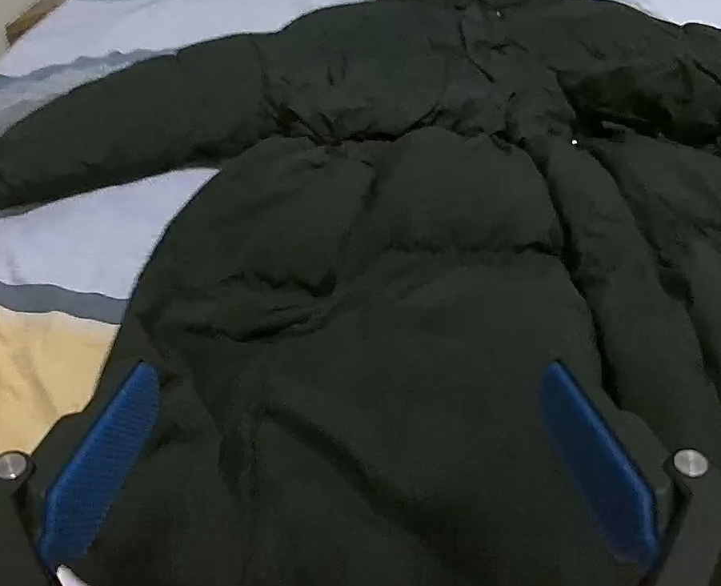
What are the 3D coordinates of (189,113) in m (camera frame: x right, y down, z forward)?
(-0.155, -0.158, 0.402)

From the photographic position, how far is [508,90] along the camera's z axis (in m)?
0.398

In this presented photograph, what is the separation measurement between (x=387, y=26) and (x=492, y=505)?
50.1cm

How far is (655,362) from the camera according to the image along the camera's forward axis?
0.576ft

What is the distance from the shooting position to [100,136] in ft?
1.299

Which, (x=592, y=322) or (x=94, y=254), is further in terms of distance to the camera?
(x=94, y=254)

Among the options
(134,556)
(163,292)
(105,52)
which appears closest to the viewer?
(134,556)

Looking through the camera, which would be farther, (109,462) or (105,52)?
(105,52)

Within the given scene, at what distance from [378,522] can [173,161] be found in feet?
1.129

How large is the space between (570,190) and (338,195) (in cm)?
13.8

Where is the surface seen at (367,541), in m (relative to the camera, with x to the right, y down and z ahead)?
(0.003, 0.089, 0.159)

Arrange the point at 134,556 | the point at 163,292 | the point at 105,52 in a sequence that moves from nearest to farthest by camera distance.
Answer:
the point at 134,556
the point at 163,292
the point at 105,52

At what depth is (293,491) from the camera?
178 millimetres

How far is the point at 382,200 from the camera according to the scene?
27.0 cm

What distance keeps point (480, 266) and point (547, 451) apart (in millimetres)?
101

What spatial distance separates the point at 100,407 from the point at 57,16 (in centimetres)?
103.6

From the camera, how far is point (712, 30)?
0.440 metres

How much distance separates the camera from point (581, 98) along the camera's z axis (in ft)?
1.106

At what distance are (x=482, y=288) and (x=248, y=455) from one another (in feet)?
0.417

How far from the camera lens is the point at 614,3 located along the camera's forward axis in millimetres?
484

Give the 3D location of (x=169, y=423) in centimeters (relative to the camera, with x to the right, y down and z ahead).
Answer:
(-8.4, 6.1, 20.4)

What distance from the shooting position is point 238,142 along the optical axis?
394mm

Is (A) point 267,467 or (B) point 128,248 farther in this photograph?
(B) point 128,248
